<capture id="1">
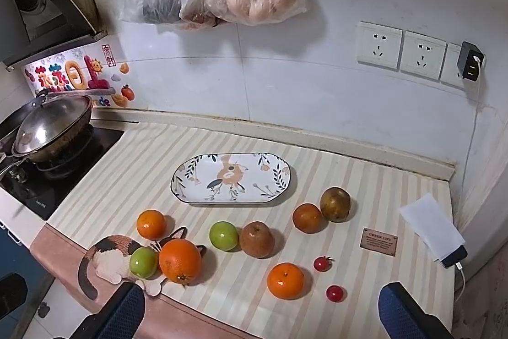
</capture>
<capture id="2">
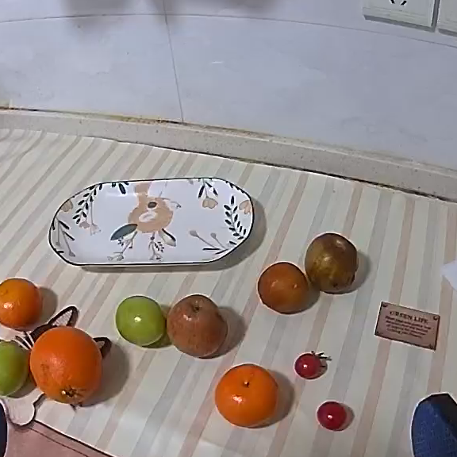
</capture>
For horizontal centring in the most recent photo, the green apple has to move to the right.
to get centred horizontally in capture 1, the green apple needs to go right.
